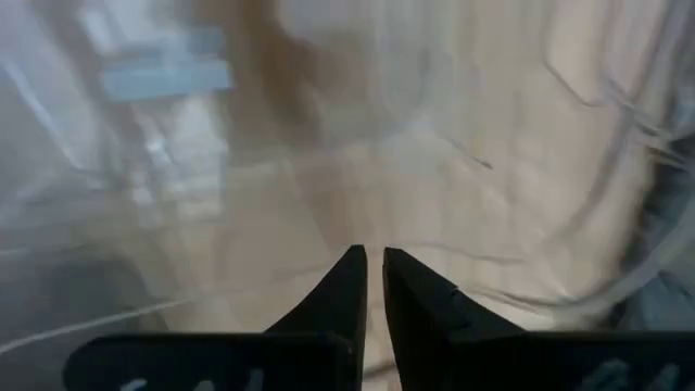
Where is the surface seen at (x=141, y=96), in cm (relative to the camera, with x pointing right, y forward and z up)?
(-9.5, 16.3, 4.7)

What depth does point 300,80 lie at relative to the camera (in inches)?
7.06

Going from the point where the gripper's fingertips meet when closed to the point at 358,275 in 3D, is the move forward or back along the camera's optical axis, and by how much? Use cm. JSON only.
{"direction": "back", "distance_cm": 2.7}

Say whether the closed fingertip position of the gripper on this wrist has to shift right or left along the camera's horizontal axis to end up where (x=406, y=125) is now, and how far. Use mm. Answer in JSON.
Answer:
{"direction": "right", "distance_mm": 26}

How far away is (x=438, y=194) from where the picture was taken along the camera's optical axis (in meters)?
0.240

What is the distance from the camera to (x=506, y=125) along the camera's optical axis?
9.02 inches

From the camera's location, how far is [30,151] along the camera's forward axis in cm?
16.2

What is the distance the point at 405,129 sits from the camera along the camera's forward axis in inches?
8.25

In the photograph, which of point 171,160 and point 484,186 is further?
point 484,186

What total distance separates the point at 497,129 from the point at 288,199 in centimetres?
14.2

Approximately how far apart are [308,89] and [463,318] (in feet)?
0.486

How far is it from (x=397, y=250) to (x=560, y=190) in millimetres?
231

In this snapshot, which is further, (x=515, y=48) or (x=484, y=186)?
(x=484, y=186)

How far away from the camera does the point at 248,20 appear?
0.526 feet

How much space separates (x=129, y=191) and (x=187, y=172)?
3.1 cm

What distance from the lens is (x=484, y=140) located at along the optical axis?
0.753ft

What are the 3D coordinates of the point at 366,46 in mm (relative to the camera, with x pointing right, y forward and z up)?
(11, 180, 78)

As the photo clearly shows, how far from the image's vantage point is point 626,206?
12.10 inches

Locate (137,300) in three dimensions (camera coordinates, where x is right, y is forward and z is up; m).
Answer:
(-0.128, 0.215, -0.063)

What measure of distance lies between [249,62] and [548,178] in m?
0.227

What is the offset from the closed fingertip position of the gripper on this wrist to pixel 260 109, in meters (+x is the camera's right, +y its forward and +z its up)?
(-0.054, 0.071, 0.064)

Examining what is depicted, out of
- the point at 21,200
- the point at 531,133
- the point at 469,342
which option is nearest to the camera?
the point at 469,342

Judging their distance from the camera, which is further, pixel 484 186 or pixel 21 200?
pixel 484 186

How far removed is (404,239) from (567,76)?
152 millimetres

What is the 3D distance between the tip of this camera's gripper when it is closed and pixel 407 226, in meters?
0.141

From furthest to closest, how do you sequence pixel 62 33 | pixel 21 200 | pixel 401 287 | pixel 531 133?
pixel 531 133 > pixel 21 200 > pixel 62 33 > pixel 401 287

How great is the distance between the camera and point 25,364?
21.6cm
